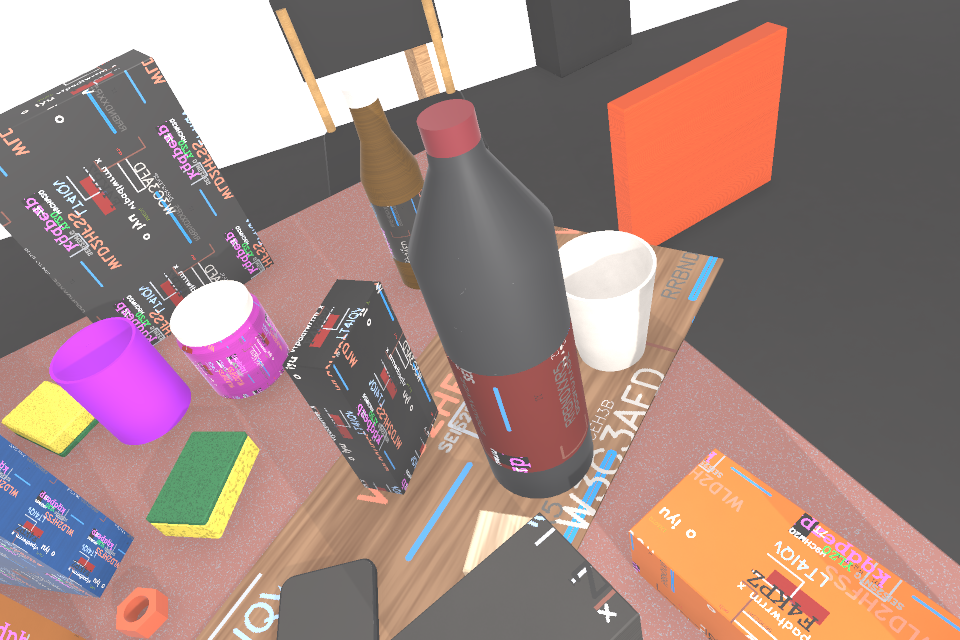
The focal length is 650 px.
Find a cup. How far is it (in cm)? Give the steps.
Position in the image: (606, 276)
Endpoints: (603, 231), (627, 367)
Size in pixels = √((627 − 603)² + (367 − 231)²) = 138 px
Actual size ≈ 12.2 cm
Distance from the camera = focal length × actual size / size in pixels = 650 × 12.2 / 138 = 57.5 cm
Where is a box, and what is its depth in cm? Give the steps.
Position in the image: (121, 196)
Endpoints: (31, 256), (208, 152)
Size in pixels = √((208 − 31)² + (256 − 152)²) = 205 px
Actual size ≈ 20.1 cm
Distance from the camera = focal length × actual size / size in pixels = 650 × 20.1 / 205 = 63.7 cm
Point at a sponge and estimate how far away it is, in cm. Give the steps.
Position in the image: (204, 484)
Endpoints: (173, 468), (237, 499)
Size in pixels = √((237 − 173)² + (499 − 468)²) = 71 px
Actual size ≈ 6.5 cm
Distance from the camera = focal length × actual size / size in pixels = 650 × 6.5 / 71 = 59.5 cm
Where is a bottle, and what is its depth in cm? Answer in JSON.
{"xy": [385, 172], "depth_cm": 62.4}
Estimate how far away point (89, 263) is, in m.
0.676
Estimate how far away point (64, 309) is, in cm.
245.4
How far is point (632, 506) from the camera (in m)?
0.494
